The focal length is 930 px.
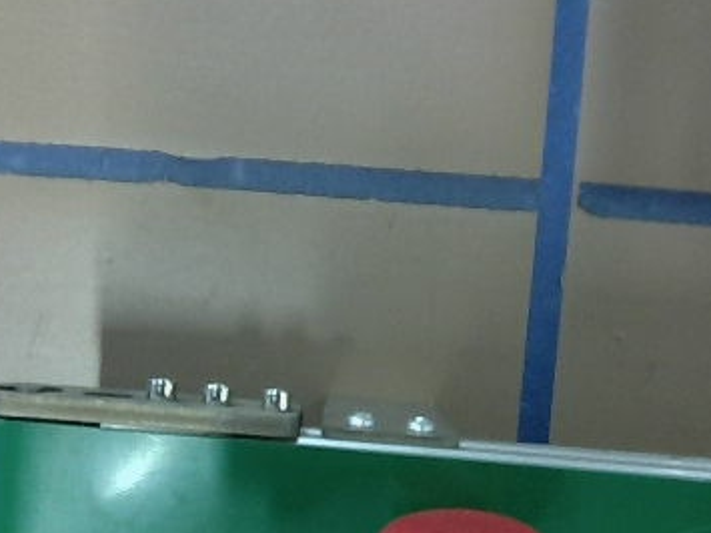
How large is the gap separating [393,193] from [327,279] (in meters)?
0.034

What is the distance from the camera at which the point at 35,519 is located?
22.3 centimetres

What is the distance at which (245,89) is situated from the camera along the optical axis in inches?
11.58

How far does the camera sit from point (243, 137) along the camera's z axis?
294 mm

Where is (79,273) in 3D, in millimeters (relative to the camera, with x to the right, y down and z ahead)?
(-88, 2, 295)

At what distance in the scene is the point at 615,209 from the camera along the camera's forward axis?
0.960 ft

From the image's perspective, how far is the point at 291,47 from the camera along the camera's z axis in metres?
0.294

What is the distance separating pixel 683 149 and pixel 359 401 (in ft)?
0.418

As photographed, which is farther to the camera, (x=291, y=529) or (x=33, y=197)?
(x=33, y=197)

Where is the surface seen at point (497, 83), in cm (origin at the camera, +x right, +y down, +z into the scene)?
(4.4, -5.6, 29.3)

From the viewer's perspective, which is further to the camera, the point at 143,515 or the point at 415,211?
the point at 415,211

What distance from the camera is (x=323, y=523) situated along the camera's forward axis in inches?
8.82

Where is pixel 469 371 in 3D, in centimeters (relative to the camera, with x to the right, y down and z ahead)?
(3.6, 3.3, 29.3)

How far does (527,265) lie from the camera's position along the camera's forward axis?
29.3 cm

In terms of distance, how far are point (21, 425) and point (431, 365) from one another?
0.127 metres

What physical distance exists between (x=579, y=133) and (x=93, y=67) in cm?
15.3

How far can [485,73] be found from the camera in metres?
0.293

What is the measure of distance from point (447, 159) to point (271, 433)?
0.113 m

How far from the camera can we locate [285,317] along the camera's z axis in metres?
0.294

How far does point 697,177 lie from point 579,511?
12.2 centimetres
